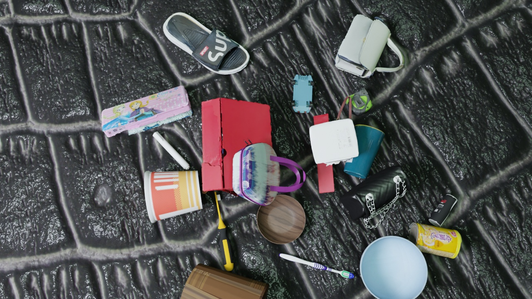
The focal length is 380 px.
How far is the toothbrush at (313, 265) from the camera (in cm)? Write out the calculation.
Edge pixels: (279, 253), (354, 276)
True size across the line of sight ≈ 19.0 cm
Apparent size = √((354 - 279)² + (276 - 253)²) = 78 px
Distance from the camera = focal length · true size / apparent size = 380 · 19.0 / 78 = 92.6 cm
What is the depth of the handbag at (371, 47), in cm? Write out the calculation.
Edge pixels: (334, 59), (404, 59)
True size across the line of sight ≈ 18.7 cm
Apparent size = 404 - 334 = 70 px
Distance from the camera = focal length · true size / apparent size = 380 · 18.7 / 70 = 101.5 cm
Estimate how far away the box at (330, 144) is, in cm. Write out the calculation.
Edge pixels: (311, 146), (357, 137)
True size across the line of sight ≈ 11.4 cm
Apparent size = √((357 - 311)² + (146 - 137)²) = 47 px
Distance from the camera = focal length · true size / apparent size = 380 · 11.4 / 47 = 92.2 cm
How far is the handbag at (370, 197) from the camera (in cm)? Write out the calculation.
Edge pixels: (350, 217), (407, 178)
True size across the line of sight ≈ 16.4 cm
Apparent size = √((407 - 350)² + (217 - 178)²) = 69 px
Distance from the camera = focal length · true size / apparent size = 380 · 16.4 / 69 = 90.3 cm
